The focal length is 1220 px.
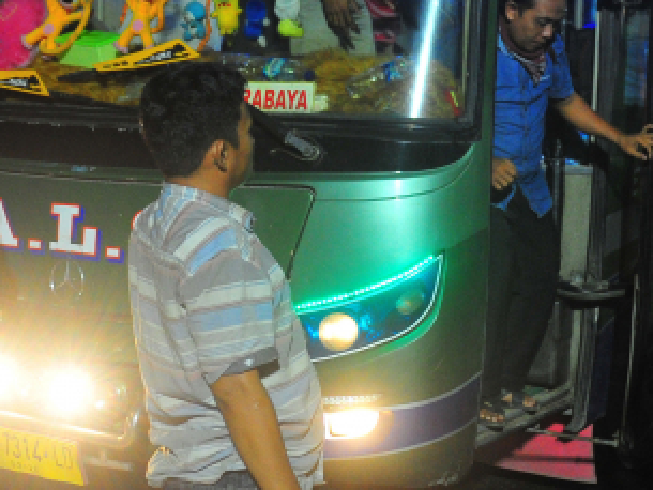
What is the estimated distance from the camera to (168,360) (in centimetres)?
262

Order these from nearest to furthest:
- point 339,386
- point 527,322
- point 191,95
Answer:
1. point 191,95
2. point 339,386
3. point 527,322

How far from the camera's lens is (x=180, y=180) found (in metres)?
2.62

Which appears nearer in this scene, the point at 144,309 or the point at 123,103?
the point at 144,309

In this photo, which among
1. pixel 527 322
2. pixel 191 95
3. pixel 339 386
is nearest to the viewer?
pixel 191 95

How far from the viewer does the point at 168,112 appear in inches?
101

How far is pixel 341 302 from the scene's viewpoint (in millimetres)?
4124

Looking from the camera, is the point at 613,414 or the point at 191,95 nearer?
the point at 191,95

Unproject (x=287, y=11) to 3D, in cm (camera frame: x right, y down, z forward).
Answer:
(-14, -87, 459)

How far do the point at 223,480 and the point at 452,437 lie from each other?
5.85 ft

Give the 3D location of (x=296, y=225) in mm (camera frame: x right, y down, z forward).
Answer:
(-95, -67, 4182)

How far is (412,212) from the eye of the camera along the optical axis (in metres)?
4.08

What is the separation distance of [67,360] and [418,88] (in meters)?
1.51

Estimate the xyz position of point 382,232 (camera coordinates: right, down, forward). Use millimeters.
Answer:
(188, -43, 4091)

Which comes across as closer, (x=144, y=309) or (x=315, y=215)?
(x=144, y=309)

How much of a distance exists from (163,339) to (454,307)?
1.73 m

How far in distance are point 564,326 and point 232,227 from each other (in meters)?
2.82

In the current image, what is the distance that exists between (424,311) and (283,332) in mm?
1526

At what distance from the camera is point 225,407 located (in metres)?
2.51

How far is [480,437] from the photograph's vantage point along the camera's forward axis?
4689 millimetres

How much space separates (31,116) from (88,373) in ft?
3.57

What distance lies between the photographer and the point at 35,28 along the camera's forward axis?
5060 mm

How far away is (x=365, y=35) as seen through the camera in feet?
14.1
